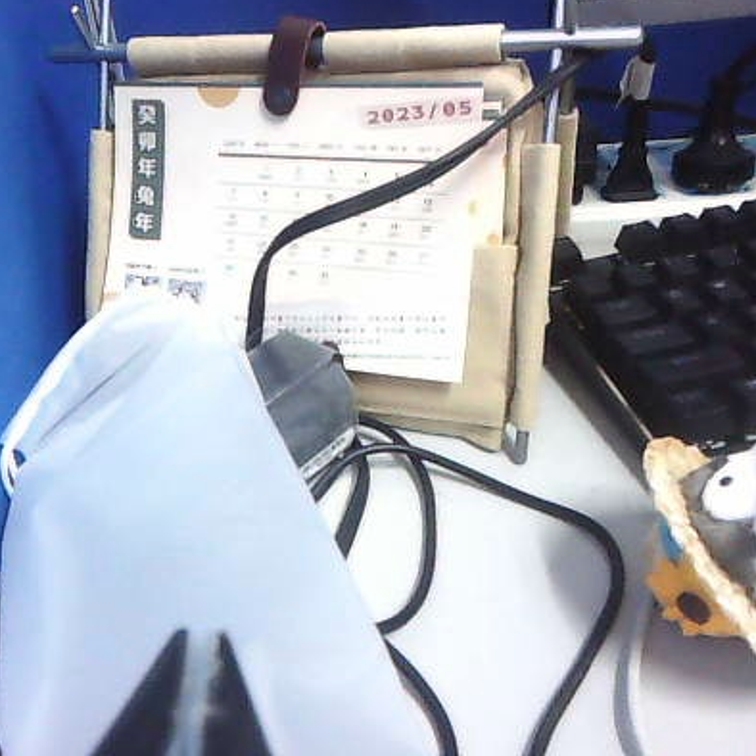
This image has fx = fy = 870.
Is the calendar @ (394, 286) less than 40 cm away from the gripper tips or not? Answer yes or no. yes
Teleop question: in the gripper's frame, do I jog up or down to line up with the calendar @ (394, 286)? down
